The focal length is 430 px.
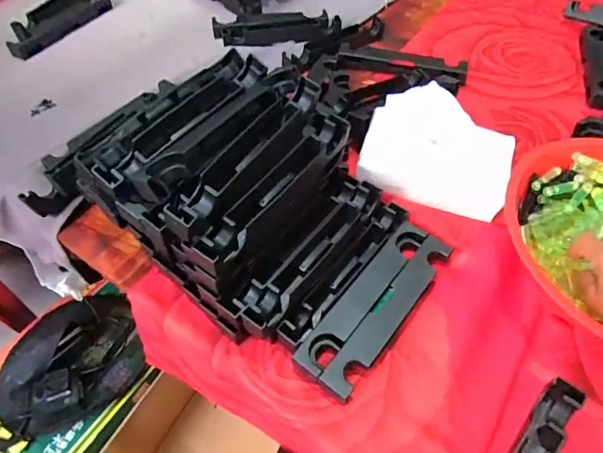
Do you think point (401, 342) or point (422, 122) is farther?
point (422, 122)

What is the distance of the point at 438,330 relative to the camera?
0.414 meters

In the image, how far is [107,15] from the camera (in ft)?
2.478

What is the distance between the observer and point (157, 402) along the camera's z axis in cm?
78.6

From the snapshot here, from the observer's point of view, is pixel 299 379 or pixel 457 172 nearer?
pixel 299 379

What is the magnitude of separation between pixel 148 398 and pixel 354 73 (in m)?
0.643

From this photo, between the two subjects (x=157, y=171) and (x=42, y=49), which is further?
(x=42, y=49)

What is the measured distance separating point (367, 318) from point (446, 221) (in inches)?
6.20

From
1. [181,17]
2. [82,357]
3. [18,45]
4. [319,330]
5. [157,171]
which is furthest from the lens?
[82,357]

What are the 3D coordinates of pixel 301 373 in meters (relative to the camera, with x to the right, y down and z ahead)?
(0.000, 0.133, 0.393)

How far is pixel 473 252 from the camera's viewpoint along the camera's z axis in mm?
463

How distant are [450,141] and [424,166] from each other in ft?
0.121

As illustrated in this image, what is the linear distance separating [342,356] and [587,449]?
0.717ft

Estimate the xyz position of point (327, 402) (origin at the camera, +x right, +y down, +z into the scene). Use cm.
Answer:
(2.3, 15.5, 38.0)

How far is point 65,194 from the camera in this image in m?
0.478

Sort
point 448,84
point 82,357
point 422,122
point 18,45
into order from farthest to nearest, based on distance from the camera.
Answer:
1. point 82,357
2. point 18,45
3. point 448,84
4. point 422,122

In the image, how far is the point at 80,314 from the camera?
862mm

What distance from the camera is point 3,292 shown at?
0.897 meters

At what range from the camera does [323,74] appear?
0.633 m

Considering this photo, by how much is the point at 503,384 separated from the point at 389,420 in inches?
4.37

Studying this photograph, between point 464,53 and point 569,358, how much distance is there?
1.667ft

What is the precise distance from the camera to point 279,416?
378 mm

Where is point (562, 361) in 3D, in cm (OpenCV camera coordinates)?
(24.1, 12.5, 40.0)
